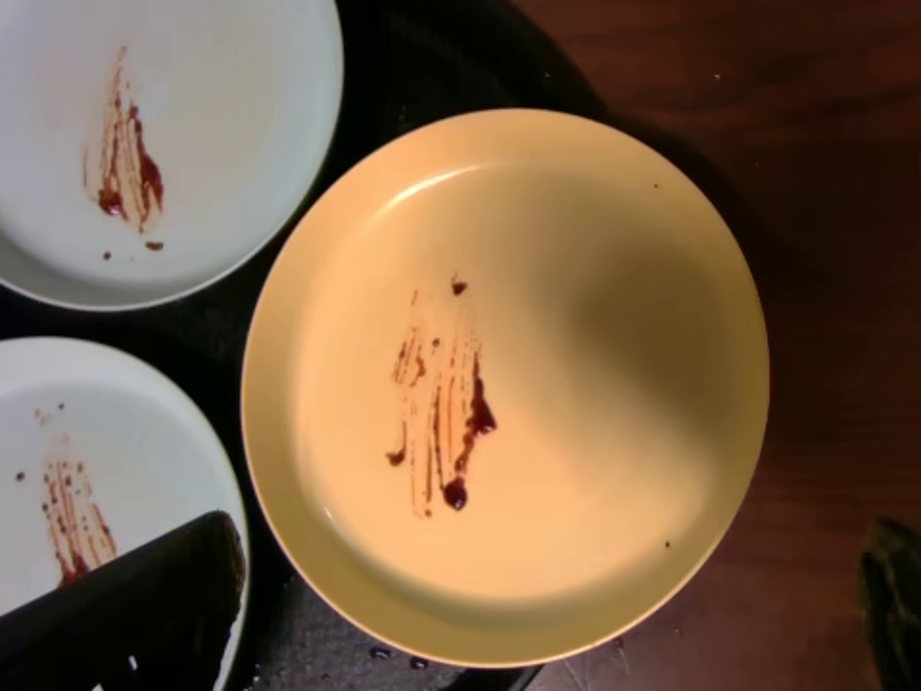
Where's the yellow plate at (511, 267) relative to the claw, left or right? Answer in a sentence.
To center on the yellow plate at (511, 267), the arm must translate left.
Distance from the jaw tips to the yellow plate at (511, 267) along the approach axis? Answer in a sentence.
The yellow plate at (511, 267) lies ahead of the gripper tips, along the gripper axis, by 138 mm.
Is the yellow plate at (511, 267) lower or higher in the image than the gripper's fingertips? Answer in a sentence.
In the image, the yellow plate at (511, 267) appears higher than the gripper's fingertips.
